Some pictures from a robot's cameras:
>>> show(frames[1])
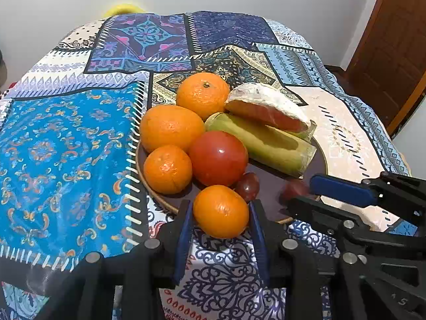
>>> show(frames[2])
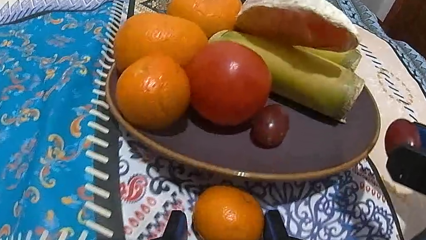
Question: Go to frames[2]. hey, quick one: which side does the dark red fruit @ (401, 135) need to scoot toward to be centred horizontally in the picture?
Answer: left

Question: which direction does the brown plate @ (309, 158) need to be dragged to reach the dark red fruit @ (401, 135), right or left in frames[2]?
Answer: right

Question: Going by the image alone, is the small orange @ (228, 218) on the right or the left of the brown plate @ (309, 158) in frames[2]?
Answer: left

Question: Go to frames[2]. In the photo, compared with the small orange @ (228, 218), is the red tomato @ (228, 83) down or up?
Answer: up

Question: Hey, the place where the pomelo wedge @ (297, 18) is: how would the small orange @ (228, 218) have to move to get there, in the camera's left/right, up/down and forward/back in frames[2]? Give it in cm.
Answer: right: 4.0 centimetres, up: 10.5 centimetres and forward: 2.5 centimetres

